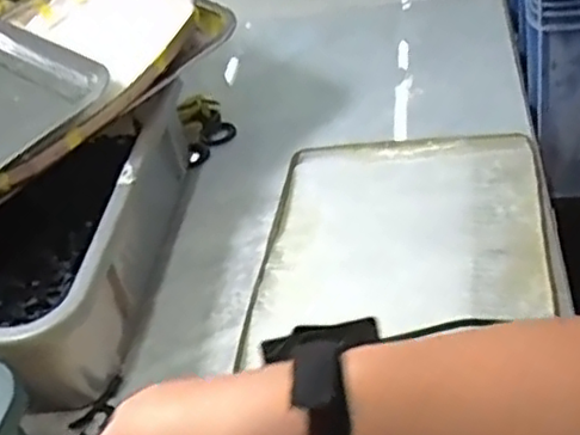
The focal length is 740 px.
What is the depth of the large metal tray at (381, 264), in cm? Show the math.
Endpoints: (235, 352), (567, 292)
Physical span ≈ 29.1 cm
Span in pixels = sqrt((567 - 235)^2 + (352 - 292)^2) = 337 px
Depth = focal length * physical span / span in pixels = 740 * 29.1 / 337 = 63.9 cm
